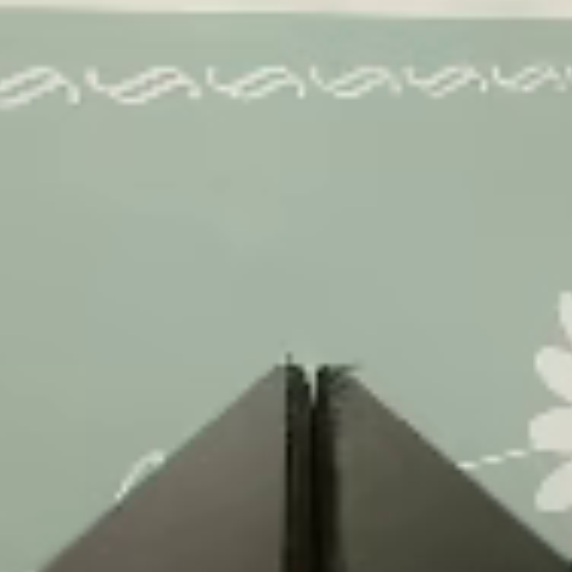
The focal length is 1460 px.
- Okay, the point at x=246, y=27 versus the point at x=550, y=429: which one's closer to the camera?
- The point at x=246, y=27.
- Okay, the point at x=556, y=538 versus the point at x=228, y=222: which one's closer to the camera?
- The point at x=228, y=222.
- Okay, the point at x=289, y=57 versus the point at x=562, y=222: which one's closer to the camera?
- The point at x=289, y=57.
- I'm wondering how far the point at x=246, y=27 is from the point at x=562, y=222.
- 5 inches.
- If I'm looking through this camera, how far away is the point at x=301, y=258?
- 15 inches.
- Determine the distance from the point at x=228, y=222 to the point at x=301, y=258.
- 1 inch.
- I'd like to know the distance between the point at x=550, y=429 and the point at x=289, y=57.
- 6 inches.
